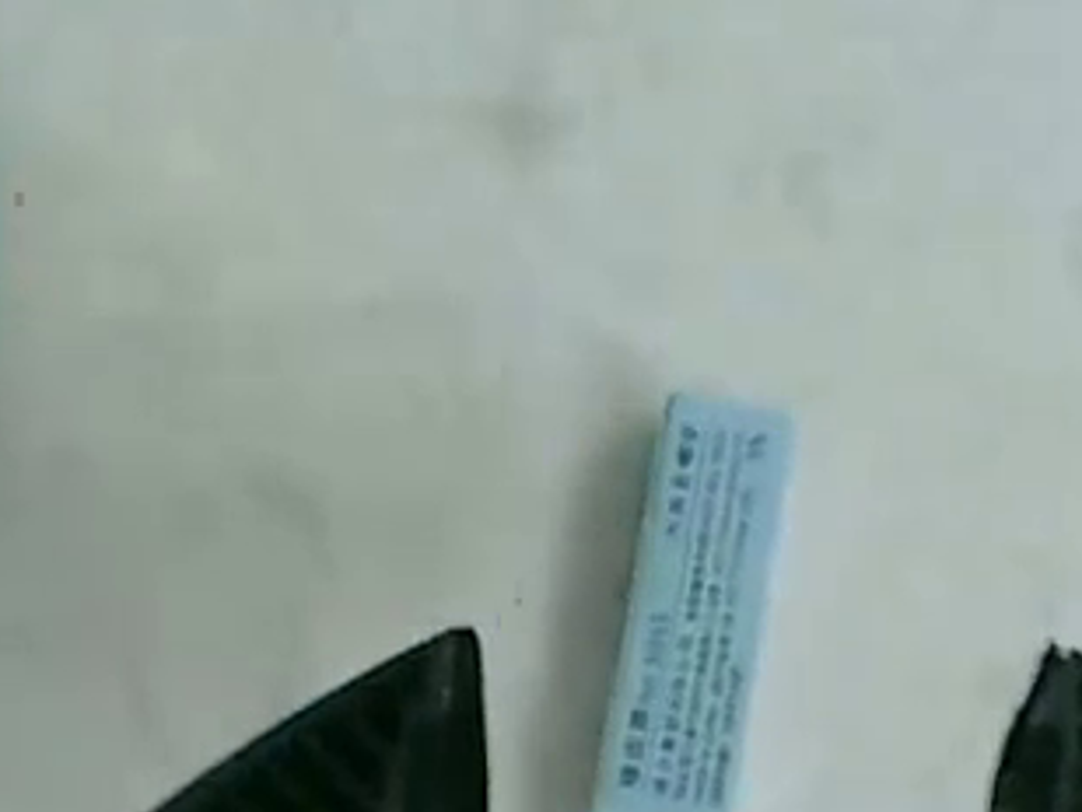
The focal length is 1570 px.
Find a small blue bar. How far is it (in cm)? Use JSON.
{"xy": [691, 638], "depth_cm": 18.0}
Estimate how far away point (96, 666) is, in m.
0.192
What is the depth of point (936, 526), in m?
0.199
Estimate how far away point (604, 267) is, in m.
0.205
